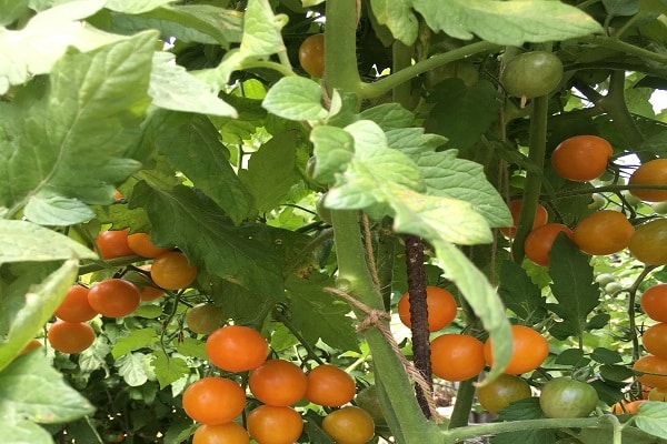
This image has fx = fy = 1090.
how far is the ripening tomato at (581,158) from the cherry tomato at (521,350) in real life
They're about 124 millimetres apart.
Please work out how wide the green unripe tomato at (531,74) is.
Maybe 29 millimetres.
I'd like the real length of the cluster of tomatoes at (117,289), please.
Approximately 86 millimetres.
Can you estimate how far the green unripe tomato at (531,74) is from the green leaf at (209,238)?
Around 176 millimetres, point to point.
